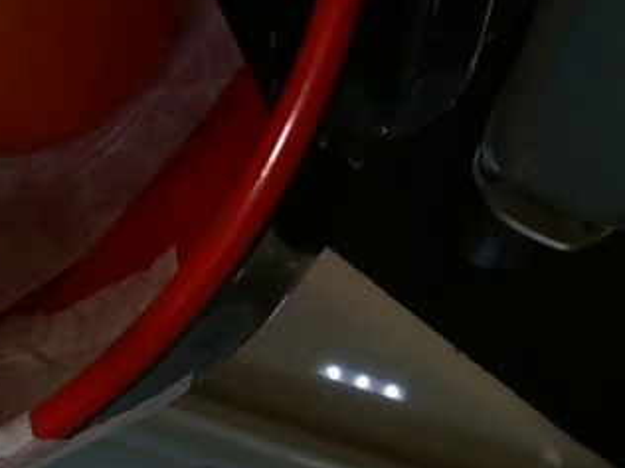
### Pixel (82, 54) or pixel (434, 76), which one's closer? Reply in plain English.
Going with pixel (434, 76).

### Pixel (16, 174) or pixel (28, 89), which one's closer? Reply in plain English.
Going with pixel (28, 89).

### Pixel (503, 451) or pixel (84, 131), which one's closer? Reply in plain English.
Going with pixel (84, 131).

### What's the depth of pixel (220, 259) in this frame? Reply in plain English.
Around 60 millimetres.

### Quick check: how far is pixel (82, 54) from pixel (16, 174)? Reply in plain English.
35 millimetres

